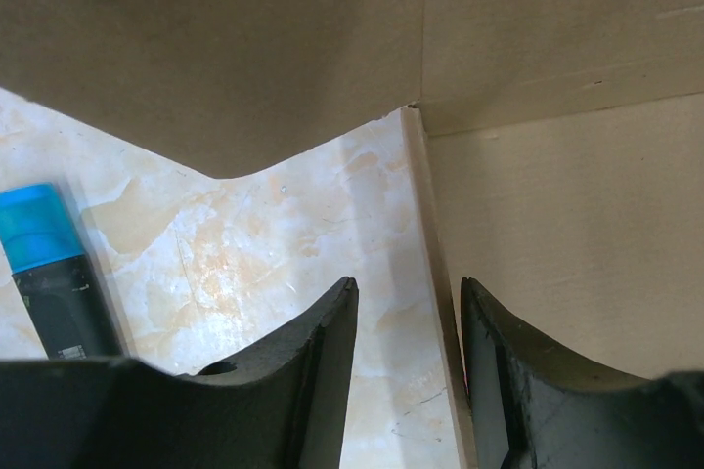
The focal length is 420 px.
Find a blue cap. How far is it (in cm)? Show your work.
Pixel: (36, 234)
Opposite edges: (18, 188), (48, 263)
Apparent span = sqrt((48 - 18)^2 + (263 - 188)^2) = 81 px
Physical span ≈ 3.1 cm
Depth = focal length * physical span / apparent span = 420 * 3.1 / 81 = 16.1 cm
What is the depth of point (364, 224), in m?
0.18
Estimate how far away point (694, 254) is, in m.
0.19
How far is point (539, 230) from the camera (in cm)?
18.7
